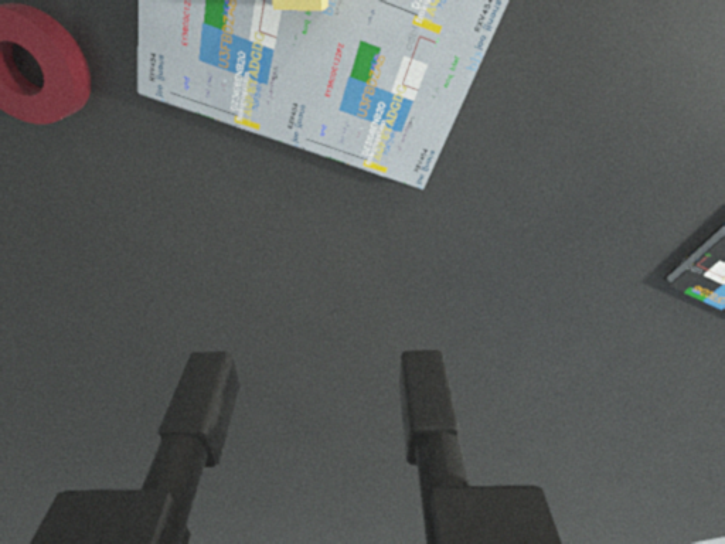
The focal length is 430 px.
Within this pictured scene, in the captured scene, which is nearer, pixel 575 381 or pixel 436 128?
pixel 436 128

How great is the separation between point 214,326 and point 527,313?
0.965 feet

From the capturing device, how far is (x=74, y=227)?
0.357 meters

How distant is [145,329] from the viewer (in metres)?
0.423

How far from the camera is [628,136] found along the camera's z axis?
28.9 centimetres

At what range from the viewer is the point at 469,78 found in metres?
0.256

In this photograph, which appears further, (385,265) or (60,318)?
(60,318)

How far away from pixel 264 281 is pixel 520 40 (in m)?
0.265

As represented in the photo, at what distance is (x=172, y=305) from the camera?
1.320ft

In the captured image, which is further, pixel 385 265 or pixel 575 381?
pixel 575 381

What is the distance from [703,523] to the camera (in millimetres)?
580

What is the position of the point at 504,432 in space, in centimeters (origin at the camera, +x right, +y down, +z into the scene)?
(16.2, 18.4, 48.8)

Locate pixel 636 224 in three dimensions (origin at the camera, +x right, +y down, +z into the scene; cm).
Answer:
(20.9, -3.6, 32.6)

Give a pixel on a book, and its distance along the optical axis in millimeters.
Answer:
(323, 72), 259 millimeters

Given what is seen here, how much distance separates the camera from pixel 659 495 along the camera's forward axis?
545 millimetres

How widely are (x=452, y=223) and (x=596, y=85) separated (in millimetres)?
129

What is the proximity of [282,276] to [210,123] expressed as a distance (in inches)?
5.39

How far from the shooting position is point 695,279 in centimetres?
34.0
